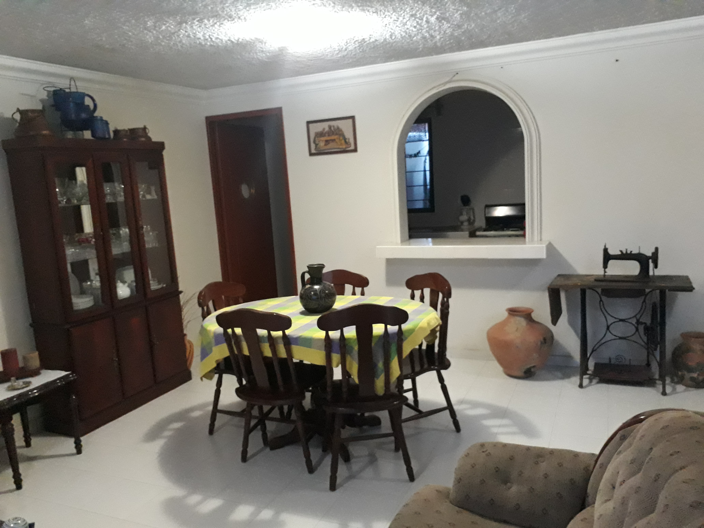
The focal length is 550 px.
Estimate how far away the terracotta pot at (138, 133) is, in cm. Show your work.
Edges: (131, 138), (151, 138)
Physical size ≈ 15.9 cm
Size in pixels = 151 - 131 = 20 px
Distance = focal length * physical size / size in pixels = 550 * 15.9 / 20 = 437.2 cm
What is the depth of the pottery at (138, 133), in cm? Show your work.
Edges: (128, 128), (151, 139)
Physical size ≈ 19.9 cm
Size in pixels = sqrt((151 - 128)^2 + (139 - 128)^2) = 25 px
Distance = focal length * physical size / size in pixels = 550 * 19.9 / 25 = 437.8 cm
